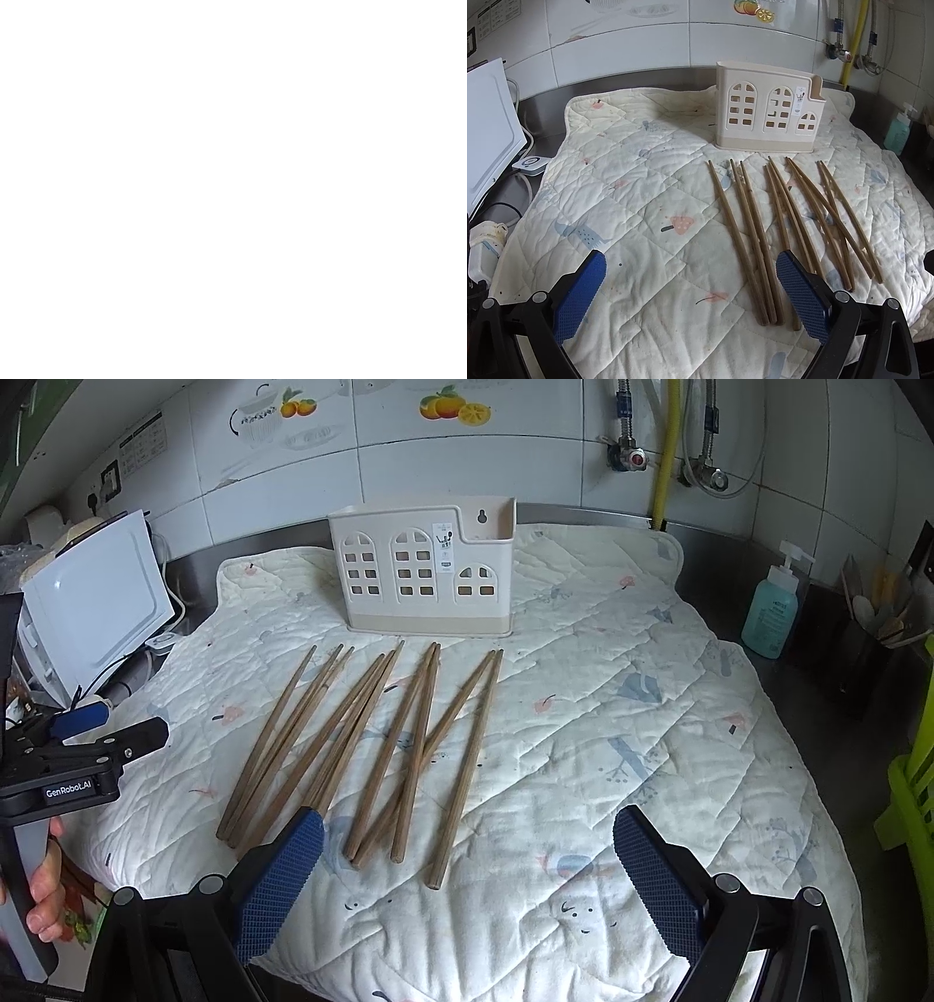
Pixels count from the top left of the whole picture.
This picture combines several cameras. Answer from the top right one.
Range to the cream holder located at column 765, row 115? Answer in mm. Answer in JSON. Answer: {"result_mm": 315}
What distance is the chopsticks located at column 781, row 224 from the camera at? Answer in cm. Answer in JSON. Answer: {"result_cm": 23.5}
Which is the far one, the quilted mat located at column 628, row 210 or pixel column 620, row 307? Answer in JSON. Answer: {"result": "quilted mat located at column 628, row 210"}
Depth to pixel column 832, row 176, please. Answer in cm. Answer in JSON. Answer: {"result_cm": 31.3}
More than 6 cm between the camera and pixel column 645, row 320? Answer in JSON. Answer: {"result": true}
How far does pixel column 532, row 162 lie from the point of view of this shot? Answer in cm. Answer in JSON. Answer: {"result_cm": 31.3}
